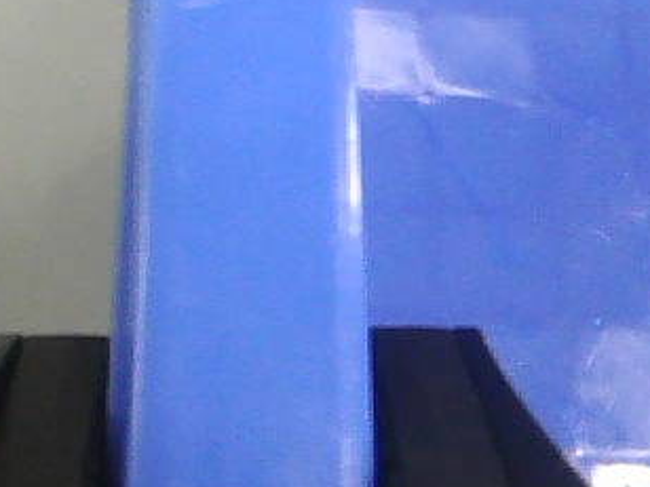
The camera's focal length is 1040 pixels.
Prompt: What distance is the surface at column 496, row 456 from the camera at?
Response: approximately 9.1 centimeters

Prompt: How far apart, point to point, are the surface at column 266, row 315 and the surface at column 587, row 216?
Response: approximately 22.6 centimeters

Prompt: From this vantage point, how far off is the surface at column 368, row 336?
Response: approximately 9.4 centimeters

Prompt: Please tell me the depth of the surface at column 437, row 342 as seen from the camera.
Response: approximately 10.5 centimeters

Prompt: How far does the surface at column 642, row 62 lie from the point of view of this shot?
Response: approximately 31.4 centimeters

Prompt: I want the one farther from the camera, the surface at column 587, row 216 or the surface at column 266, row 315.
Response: the surface at column 587, row 216

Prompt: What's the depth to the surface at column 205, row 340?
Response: approximately 8.5 centimeters

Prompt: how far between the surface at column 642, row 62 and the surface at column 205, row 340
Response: approximately 25.8 centimeters

